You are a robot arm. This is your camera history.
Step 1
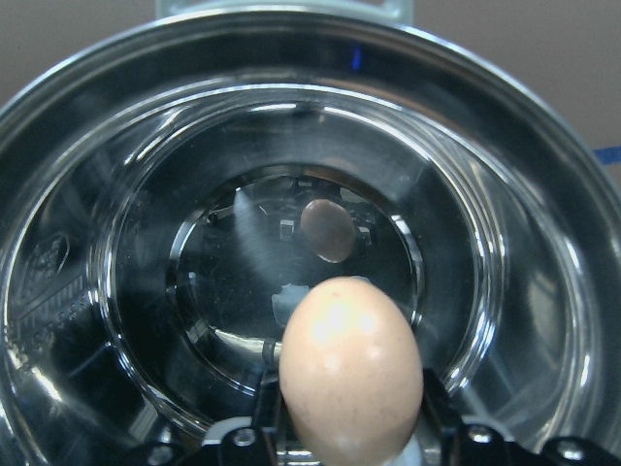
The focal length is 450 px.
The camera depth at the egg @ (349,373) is 12.4 centimetres.
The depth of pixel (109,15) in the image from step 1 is 23.4 centimetres.
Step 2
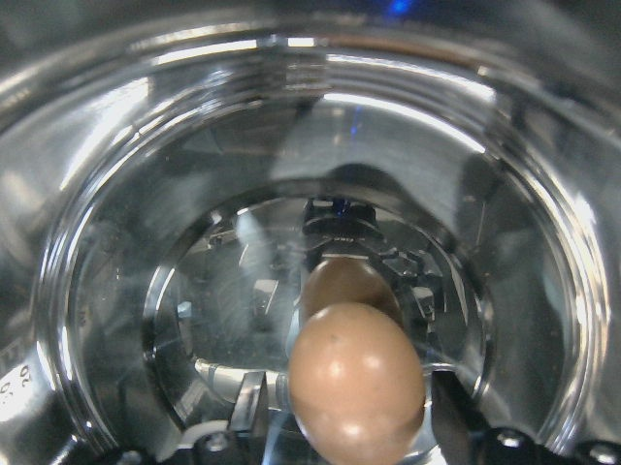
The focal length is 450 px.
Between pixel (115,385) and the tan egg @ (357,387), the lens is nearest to the tan egg @ (357,387).
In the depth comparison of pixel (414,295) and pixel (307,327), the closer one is pixel (307,327).
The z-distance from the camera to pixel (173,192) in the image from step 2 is 17.0 centimetres.
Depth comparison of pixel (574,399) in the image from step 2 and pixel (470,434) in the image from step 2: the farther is pixel (574,399) in the image from step 2.
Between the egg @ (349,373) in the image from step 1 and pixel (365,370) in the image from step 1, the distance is 0.4 centimetres.
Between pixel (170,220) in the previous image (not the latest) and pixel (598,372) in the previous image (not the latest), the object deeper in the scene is pixel (170,220) in the previous image (not the latest).
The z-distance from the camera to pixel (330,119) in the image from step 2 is 16.2 centimetres.
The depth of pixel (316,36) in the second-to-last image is 12.4 centimetres.
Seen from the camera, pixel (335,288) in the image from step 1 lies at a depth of 14.2 centimetres.
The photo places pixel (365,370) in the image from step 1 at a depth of 12.4 centimetres.
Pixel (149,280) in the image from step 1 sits 23.0 centimetres from the camera.
